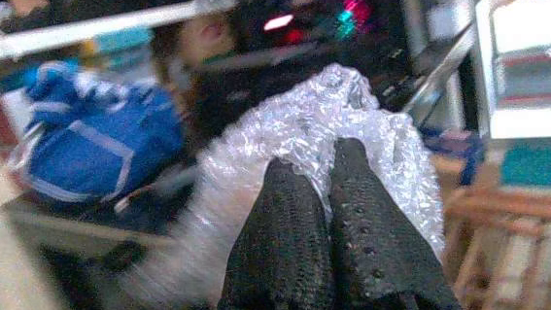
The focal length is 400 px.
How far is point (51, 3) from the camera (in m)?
0.921
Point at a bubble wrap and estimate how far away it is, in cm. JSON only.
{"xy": [295, 126], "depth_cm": 10.7}
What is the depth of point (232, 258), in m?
0.069
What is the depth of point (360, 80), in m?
0.125
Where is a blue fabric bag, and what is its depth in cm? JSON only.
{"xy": [99, 136], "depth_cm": 63.0}
